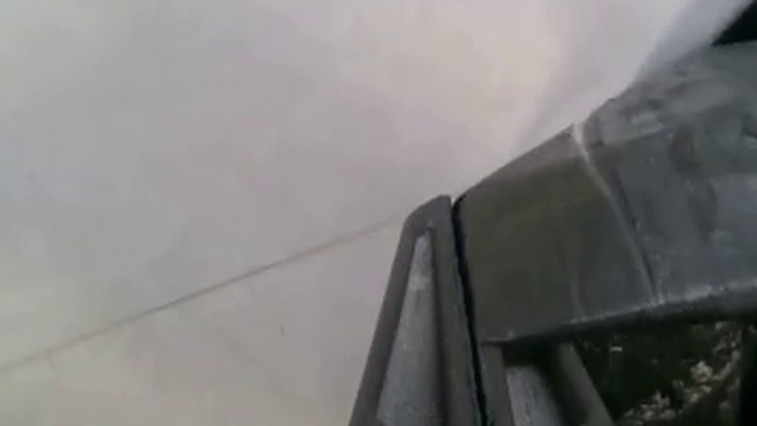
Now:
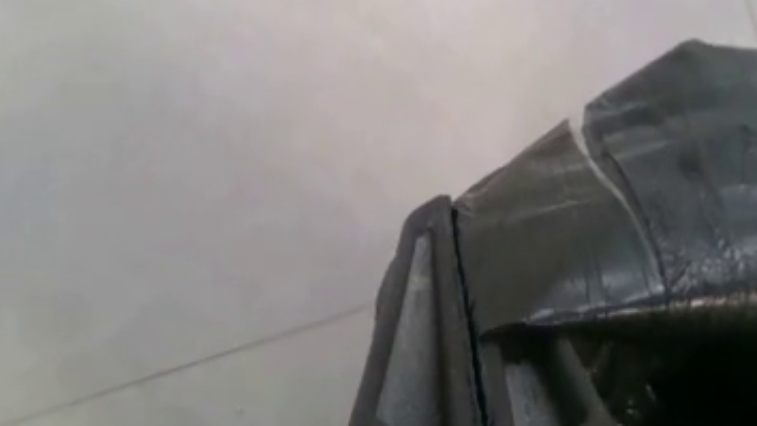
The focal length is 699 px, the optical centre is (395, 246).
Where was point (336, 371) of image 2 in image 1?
[382, 283]
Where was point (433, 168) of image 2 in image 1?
[477, 55]
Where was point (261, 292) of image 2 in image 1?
[297, 202]
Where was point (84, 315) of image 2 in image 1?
[110, 235]
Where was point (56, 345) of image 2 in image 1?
[84, 268]
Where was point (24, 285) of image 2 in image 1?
[45, 206]
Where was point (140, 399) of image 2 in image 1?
[176, 321]
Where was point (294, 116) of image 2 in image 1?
[320, 5]
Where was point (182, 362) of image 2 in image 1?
[218, 281]
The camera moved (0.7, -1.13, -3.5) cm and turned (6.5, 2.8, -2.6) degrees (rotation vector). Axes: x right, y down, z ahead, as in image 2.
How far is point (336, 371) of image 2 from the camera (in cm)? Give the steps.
Match in image 1: (382, 283)
Lens distortion: small
With the camera's turn undone = (382, 283) rotated by (-6.5, -2.8, 2.6) degrees = (344, 362)
Disparity in y = 362 - 371 = -9 px, too small to triangulate
Estimated depth ≈ 43.0 cm
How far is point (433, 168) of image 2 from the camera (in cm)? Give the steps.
Match in image 1: (477, 55)
Lens distortion: small
With the camera's turn undone = (477, 55) rotated by (-6.5, -2.8, 2.6) degrees = (448, 142)
Disparity in y = 142 - 168 = -26 px
Pixels from centre = 142 - 246 = -104 px
Depth = (focal length * move down - pixels from centre * move ahead) / disparity = (699 * (-1.13) - (-104) * (-3.5)) / (-26) = (-789.87 - 364) / (-26) = -1153.87 / (-26) = 44.4 cm
